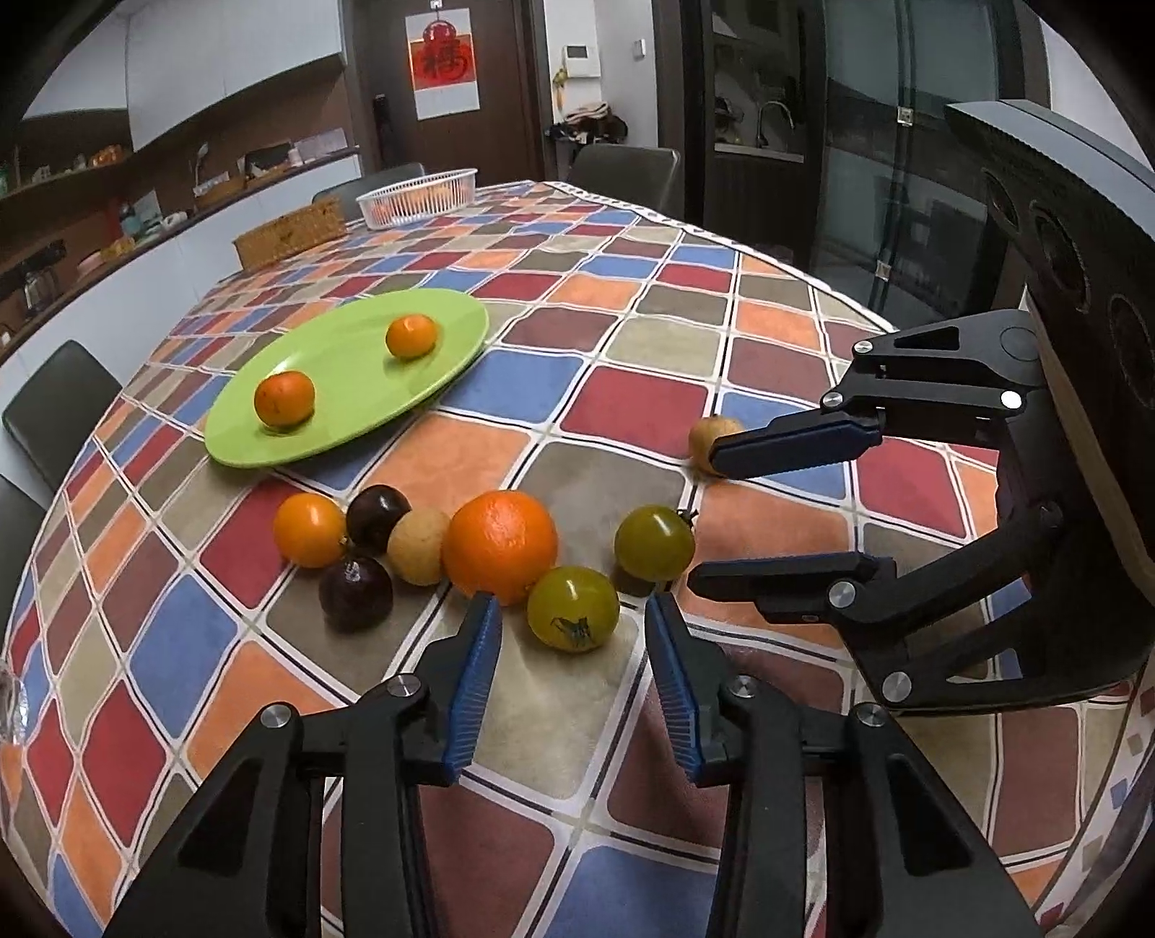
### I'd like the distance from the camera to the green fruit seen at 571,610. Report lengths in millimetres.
about 128 mm

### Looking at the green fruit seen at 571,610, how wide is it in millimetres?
about 28 mm

